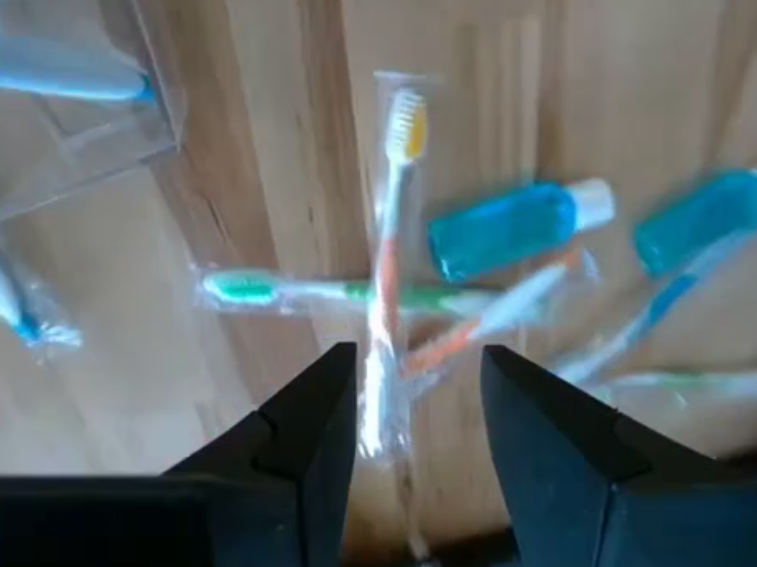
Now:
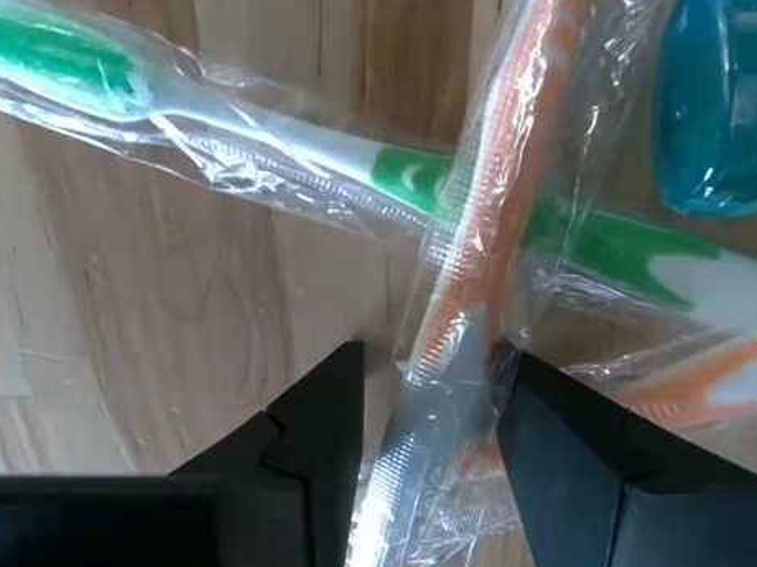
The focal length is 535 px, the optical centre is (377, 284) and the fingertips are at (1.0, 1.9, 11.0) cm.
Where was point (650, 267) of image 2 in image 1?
[439, 303]
